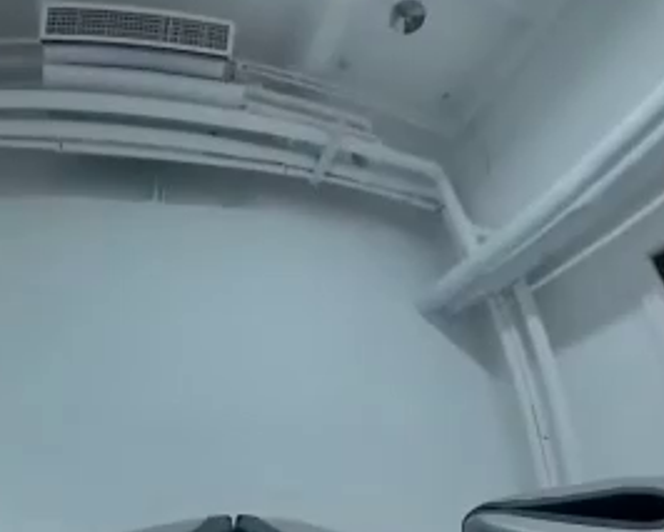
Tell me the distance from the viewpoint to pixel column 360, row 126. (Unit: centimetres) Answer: 229.6
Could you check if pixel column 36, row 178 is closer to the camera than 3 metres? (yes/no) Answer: yes
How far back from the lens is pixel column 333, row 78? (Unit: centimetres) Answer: 237.4
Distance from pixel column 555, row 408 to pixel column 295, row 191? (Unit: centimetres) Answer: 200.9
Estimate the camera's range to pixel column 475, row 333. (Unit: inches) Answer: 100.8
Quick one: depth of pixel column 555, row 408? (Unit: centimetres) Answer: 195.8
